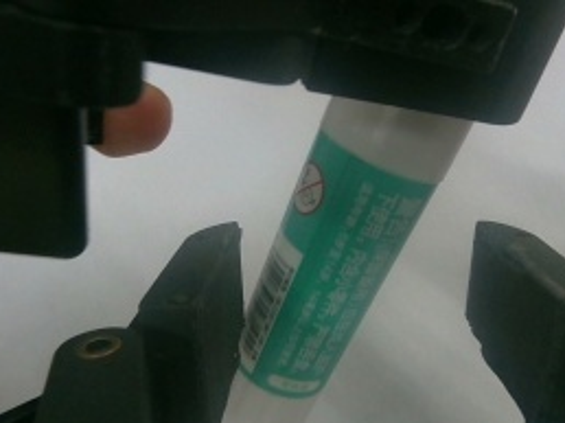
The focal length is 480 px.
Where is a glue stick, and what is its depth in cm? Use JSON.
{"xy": [384, 150], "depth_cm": 7.8}
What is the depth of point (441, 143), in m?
0.078
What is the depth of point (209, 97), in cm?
27.0
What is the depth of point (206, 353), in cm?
7.6
